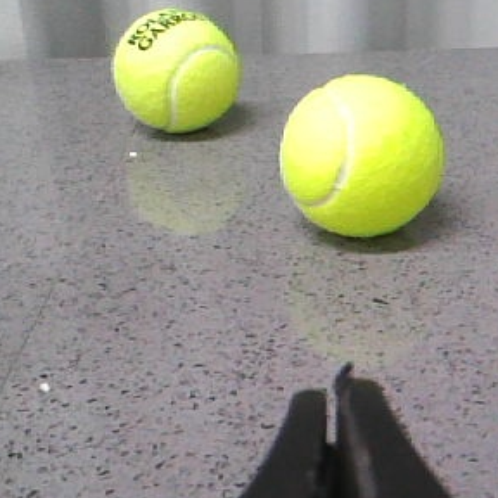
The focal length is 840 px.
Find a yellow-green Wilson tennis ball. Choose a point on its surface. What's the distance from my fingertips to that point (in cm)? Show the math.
Where the fingertips would meet: at (338, 447), depth ≈ 11.7 cm
Yellow-green Wilson tennis ball: at (363, 156), depth ≈ 29.9 cm
Forward = object depth - fingertip depth = 29.9 - 11.7 = 18.2 cm
Right of the fingertips ≈ 1.0 cm
Down from the fingertips ≈ -5.3 cm
Total distance = √(forward² + right² + down²) = √(18.2² + 1.0² + (-5.3)²) = 19.0 cm
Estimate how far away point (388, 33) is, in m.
0.626
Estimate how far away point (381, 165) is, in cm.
30.0
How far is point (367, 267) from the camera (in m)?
0.319
